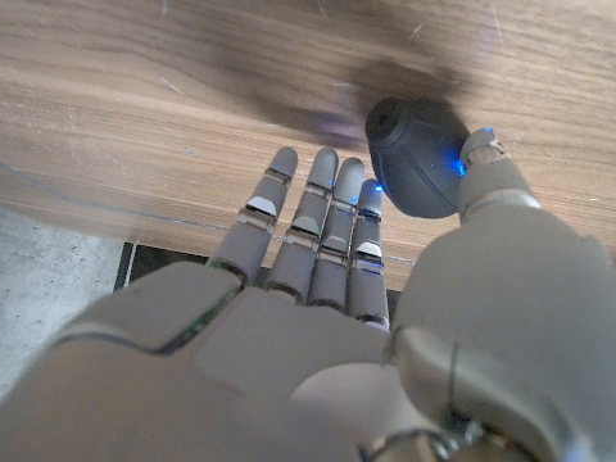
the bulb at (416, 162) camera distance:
5.1in
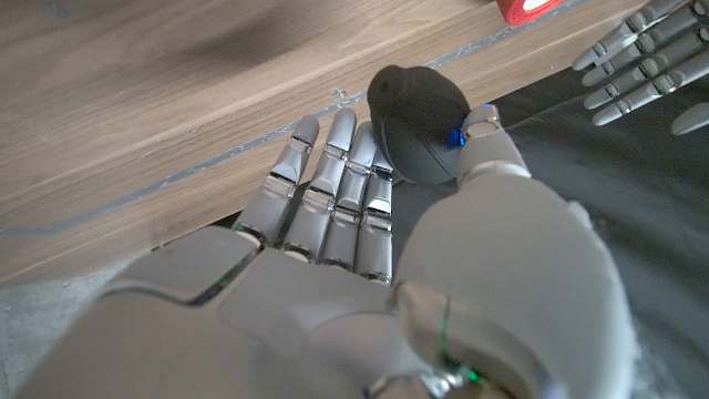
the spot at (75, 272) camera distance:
19.4in
